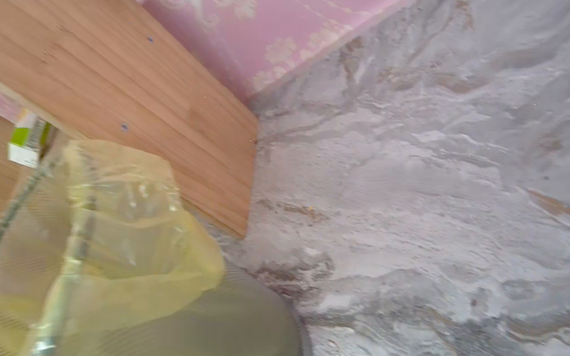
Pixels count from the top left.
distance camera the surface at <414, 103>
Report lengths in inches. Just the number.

18.0

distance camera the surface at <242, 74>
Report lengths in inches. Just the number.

25.9

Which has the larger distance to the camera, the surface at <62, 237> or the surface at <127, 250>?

surface at <62, 237>

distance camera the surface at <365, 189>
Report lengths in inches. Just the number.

17.2

